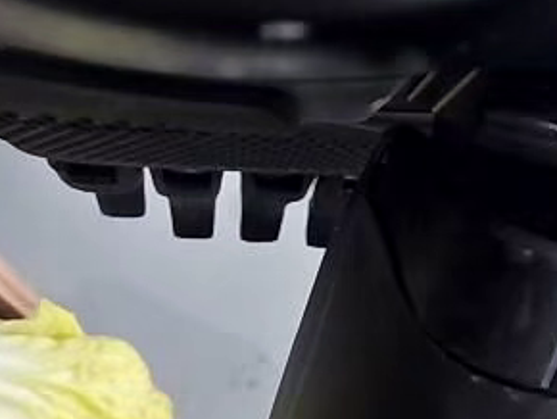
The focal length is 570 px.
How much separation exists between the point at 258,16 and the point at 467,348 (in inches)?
1.19

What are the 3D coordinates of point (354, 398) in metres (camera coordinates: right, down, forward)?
(0.007, 0.018, 0.054)

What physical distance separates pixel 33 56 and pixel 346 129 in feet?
0.10

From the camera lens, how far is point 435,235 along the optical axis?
0.05m

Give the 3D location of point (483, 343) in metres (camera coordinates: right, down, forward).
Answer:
(0.017, 0.011, 0.046)

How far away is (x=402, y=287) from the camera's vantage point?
0.05 metres

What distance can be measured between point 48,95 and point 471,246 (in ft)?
0.13

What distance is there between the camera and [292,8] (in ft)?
0.15

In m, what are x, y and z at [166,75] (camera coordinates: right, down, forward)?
(-0.010, -0.011, 0.051)

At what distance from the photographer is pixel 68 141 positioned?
0.08 meters

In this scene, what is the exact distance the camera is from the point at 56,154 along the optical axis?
8.4 centimetres

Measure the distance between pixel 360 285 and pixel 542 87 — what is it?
0.074ft

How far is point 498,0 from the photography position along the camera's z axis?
45 millimetres

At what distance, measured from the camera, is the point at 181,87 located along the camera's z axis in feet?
0.17

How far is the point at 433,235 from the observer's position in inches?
1.95

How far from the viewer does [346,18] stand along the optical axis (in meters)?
0.05
